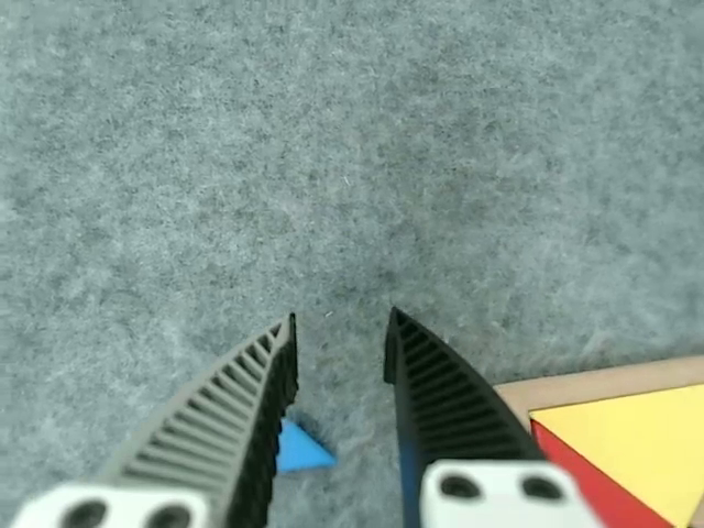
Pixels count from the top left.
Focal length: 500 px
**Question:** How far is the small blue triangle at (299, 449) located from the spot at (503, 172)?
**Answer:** 0.135 m

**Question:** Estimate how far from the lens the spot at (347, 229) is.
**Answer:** 0.192 m

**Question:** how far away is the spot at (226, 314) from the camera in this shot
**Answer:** 0.178 m

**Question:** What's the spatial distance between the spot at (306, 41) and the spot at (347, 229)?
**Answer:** 0.083 m

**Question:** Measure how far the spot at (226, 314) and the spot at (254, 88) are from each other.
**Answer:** 0.091 m

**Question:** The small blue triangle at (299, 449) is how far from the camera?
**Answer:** 0.169 m

